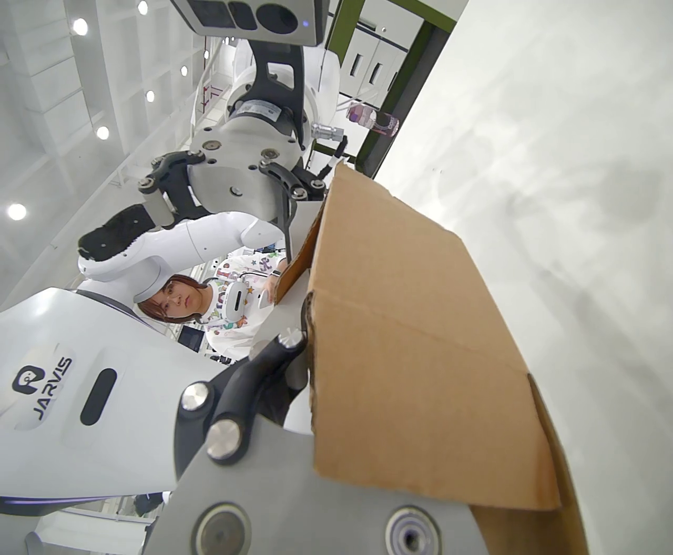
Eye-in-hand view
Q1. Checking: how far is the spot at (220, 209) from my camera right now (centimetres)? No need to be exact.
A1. Approximately 17cm.

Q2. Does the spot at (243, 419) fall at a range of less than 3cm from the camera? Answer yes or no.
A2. no

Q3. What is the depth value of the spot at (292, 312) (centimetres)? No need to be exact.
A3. 10cm or so.

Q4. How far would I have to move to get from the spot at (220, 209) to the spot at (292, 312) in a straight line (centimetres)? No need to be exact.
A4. About 11cm.

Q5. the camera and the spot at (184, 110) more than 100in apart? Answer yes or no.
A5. yes

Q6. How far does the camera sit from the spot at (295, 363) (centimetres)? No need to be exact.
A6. That's 8cm.

